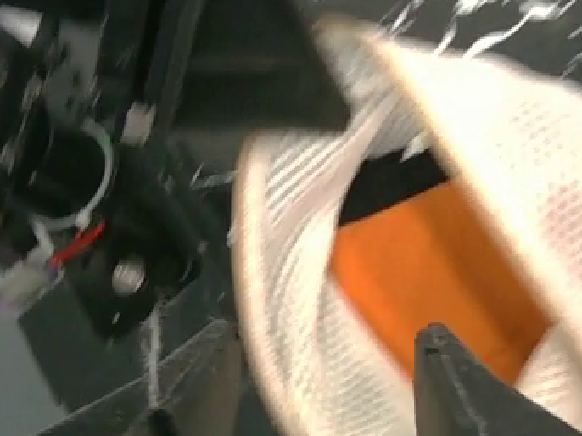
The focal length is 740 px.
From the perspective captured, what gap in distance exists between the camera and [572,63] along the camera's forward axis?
0.356 metres

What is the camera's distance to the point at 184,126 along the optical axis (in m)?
0.229

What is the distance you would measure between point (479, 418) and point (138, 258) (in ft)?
1.161

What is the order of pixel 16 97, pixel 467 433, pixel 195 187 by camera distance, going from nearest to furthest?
pixel 467 433 < pixel 16 97 < pixel 195 187

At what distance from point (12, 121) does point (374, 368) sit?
7.87 inches

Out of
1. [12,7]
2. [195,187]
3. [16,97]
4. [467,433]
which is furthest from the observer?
[195,187]

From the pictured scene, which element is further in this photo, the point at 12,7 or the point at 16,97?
the point at 16,97

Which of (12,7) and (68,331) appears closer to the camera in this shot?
(12,7)

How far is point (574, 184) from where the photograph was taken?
238 mm

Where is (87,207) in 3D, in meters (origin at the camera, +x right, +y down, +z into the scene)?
(-0.114, -0.005, 0.429)

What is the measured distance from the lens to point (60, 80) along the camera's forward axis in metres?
0.392

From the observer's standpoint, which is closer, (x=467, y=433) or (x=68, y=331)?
(x=467, y=433)

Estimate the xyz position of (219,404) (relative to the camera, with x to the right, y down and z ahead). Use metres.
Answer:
(-0.012, 0.031, 0.123)

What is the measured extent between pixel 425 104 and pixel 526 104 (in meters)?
0.042

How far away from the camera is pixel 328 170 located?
274mm

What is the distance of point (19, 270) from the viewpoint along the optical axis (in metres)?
0.458

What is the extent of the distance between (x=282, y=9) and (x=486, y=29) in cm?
18.5

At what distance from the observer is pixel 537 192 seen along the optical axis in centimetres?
23.6

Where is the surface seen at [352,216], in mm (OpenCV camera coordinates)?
(27, -1, 320)

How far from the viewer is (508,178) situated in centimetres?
23.4

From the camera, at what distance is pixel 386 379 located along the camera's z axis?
293mm

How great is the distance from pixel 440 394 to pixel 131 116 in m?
0.130
